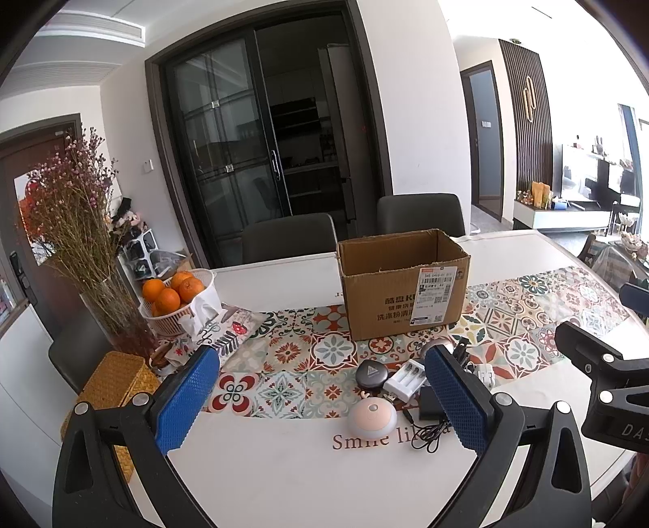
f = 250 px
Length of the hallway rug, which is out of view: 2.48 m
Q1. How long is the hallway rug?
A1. The hallway rug is 2.48 m long.

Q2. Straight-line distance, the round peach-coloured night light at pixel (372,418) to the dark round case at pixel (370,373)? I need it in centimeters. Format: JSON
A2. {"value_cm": 8.8}

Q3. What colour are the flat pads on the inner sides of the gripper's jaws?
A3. The pads are blue.

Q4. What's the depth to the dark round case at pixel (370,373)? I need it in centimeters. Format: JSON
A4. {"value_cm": 38.0}

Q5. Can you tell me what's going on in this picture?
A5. A black gripper reaches over a dining table that holds a cardboard box, a basket of fruit and some small gadgets on a patterned tile-style runner, with sliding doors and a living area behind.

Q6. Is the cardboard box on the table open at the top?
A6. Yes, it's open.

